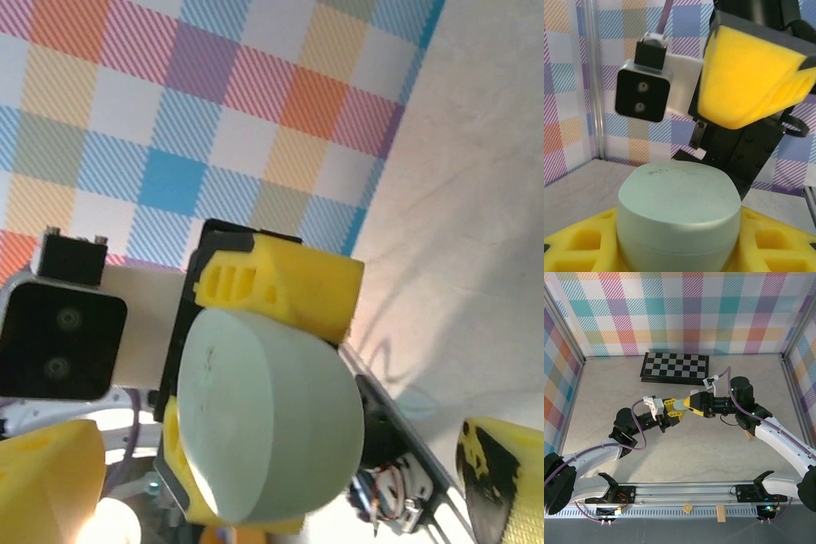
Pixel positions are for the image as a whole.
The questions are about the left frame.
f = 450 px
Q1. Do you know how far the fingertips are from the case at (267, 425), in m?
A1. 0.016 meters

